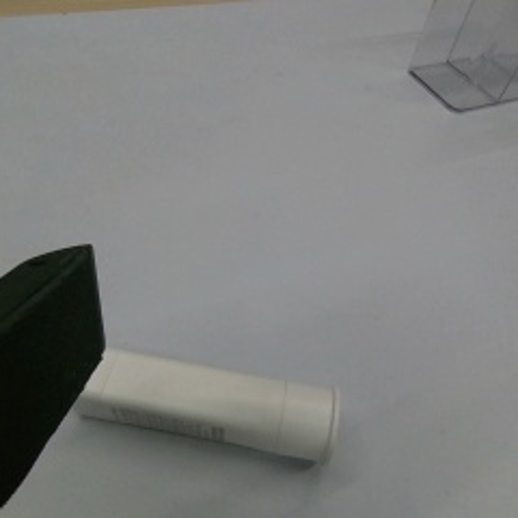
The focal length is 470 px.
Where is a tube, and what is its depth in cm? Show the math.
Pixel: (212, 409)
Endpoints: (202, 437), (216, 369)
Size in pixels = √((216 - 202)² + (437 - 369)²) = 69 px
True size ≈ 2.3 cm
Depth = focal length × true size / size in pixels = 470 × 2.3 / 69 = 15.7 cm
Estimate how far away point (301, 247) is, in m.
0.23
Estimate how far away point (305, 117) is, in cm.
29.8
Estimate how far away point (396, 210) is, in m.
0.26
